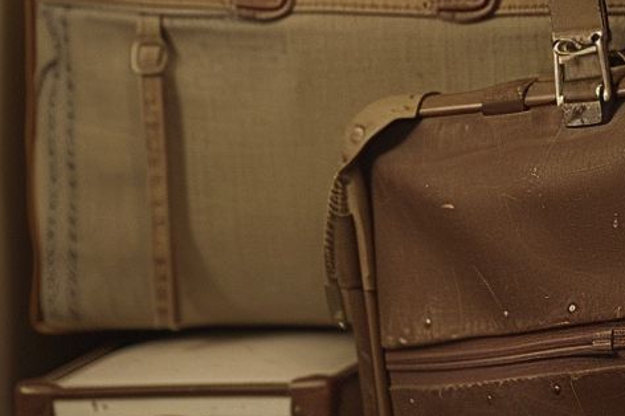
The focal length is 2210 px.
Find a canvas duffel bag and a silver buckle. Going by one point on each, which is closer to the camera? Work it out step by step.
Canvas duffel bag: at (319, 21), depth ≈ 147.4 cm
Silver buckle: at (581, 51), depth ≈ 131.0 cm
Depths: 131.0 < 147.4
Answer: silver buckle
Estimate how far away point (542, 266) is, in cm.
131.1
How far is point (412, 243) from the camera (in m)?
1.355
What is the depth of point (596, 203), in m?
1.296
